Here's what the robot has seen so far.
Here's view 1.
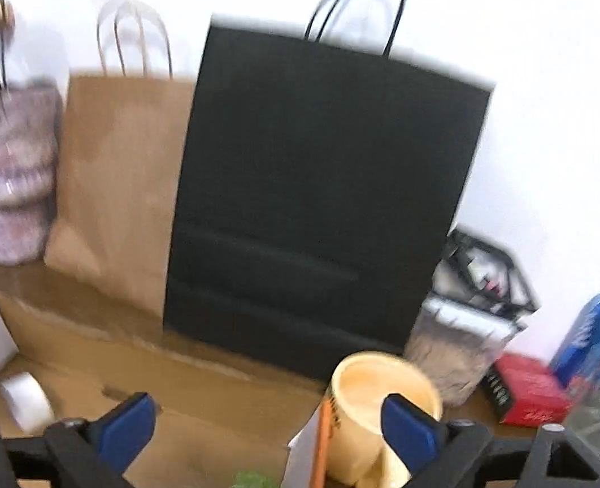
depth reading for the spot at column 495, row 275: 40.8 cm
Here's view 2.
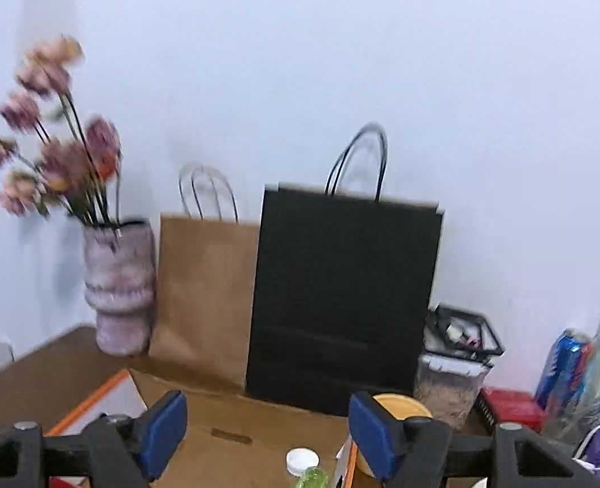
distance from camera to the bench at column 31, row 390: 56.7 cm
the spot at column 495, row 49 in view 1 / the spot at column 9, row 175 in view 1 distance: 58.5 cm
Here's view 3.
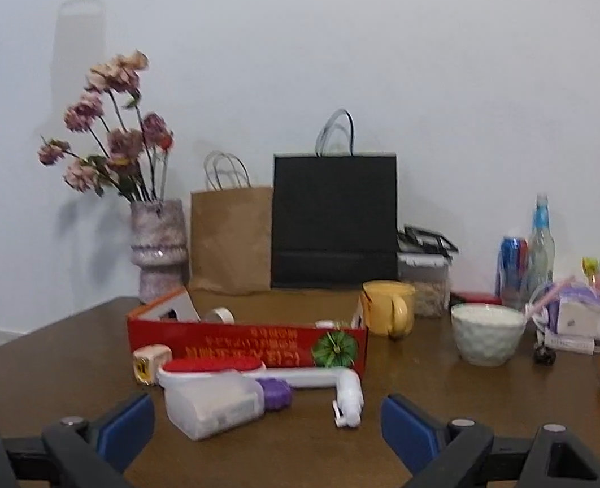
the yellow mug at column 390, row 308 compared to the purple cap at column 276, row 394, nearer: the purple cap
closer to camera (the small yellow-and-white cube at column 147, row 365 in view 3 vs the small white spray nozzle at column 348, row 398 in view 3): the small white spray nozzle
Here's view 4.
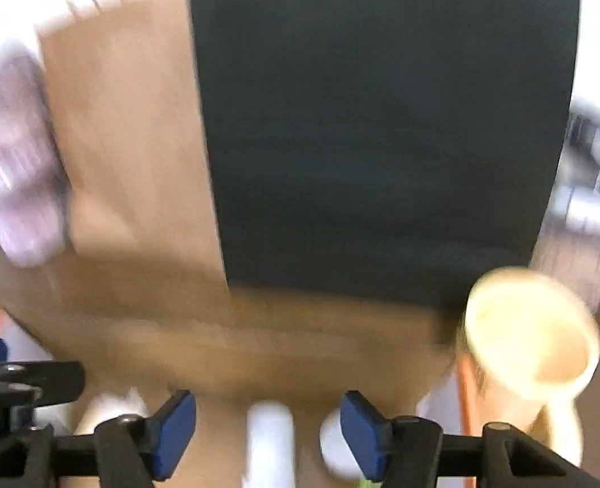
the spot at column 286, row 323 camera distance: 35.3 cm
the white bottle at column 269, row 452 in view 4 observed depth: 22.7 cm
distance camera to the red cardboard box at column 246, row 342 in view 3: 53.2 cm
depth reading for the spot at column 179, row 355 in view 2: 71.6 cm
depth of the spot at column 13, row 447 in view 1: 6.9 cm
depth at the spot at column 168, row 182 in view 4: 37.0 cm
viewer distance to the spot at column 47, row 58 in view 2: 42.2 cm
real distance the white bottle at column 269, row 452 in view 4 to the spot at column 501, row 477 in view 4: 19.2 cm
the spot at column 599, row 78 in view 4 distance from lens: 29.4 cm
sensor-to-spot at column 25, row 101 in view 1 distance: 41.3 cm
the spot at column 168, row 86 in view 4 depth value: 32.5 cm
